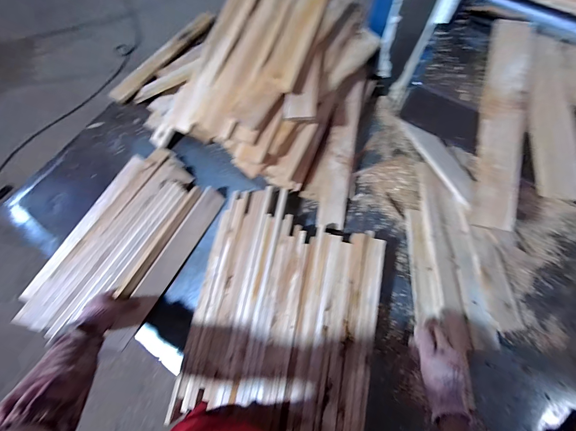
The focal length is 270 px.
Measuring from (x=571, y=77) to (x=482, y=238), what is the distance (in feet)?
1.25

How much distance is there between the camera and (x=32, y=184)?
88.5 centimetres

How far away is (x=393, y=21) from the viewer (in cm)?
67.4

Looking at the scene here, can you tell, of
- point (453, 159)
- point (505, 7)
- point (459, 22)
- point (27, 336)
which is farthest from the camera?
point (27, 336)

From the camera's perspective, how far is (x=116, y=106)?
919 millimetres

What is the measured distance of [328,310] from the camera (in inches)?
24.85

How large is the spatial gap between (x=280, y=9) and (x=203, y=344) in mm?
816

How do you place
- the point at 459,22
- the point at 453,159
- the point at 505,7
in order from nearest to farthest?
the point at 505,7
the point at 459,22
the point at 453,159

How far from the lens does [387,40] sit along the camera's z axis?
28.58 inches

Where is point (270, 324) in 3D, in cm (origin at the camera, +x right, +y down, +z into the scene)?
(-4.2, 25.3, 63.1)

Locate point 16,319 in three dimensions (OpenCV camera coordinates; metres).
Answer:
(-0.693, 0.266, 0.694)

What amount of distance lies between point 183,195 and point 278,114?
336 millimetres

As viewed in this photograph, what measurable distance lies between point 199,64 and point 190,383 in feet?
2.55

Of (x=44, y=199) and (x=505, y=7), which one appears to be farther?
(x=44, y=199)

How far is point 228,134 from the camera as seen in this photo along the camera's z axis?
64.3 centimetres

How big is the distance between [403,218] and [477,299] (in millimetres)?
261

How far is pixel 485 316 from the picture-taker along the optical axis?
66.2 centimetres

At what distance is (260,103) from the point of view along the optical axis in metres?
0.64

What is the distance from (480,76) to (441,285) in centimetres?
47.9

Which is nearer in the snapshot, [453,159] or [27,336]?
[453,159]

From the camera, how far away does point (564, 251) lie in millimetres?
707

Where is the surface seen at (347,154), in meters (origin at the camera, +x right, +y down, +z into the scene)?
(0.167, -0.170, 0.757)

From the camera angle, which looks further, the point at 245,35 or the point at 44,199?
the point at 44,199
